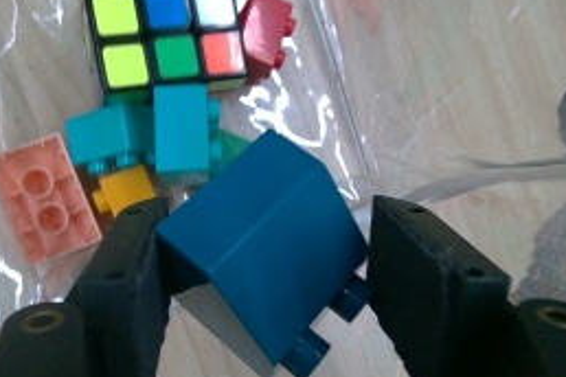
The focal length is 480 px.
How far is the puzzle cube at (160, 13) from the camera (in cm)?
17.6
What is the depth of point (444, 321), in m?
0.067
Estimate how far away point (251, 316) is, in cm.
7.4
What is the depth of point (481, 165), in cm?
27.7
